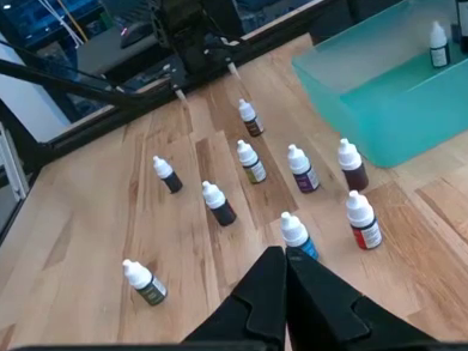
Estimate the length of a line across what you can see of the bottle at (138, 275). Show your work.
Physical span: about 4.8 cm
Opposite edges: (124, 260), (162, 301)
Apparent span = sqrt((162 - 124)^2 + (301 - 260)^2) = 56 px
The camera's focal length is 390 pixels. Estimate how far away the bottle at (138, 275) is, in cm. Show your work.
Depth = focal length * physical span / apparent span = 390 * 4.8 / 56 = 33.4 cm
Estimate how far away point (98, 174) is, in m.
0.614
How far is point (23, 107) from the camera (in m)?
2.484
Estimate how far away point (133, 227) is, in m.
0.448
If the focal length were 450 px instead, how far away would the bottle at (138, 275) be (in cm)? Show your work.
Depth = focal length * physical span / apparent span = 450 * 4.8 / 56 = 38.6 cm
